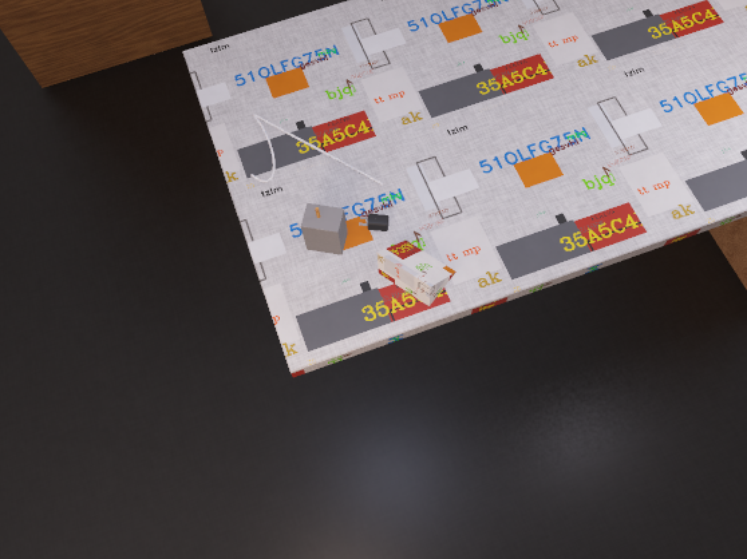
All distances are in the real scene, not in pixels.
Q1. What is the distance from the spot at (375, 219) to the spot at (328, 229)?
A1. 10.4 cm

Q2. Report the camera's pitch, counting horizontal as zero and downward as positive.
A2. 63 degrees

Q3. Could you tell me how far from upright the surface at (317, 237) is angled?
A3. 0 degrees

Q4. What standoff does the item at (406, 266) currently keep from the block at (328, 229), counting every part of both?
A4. 7.3 cm

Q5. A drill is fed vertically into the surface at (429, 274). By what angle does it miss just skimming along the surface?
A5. 48 degrees

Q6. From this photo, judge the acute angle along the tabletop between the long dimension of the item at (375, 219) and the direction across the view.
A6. 7 degrees

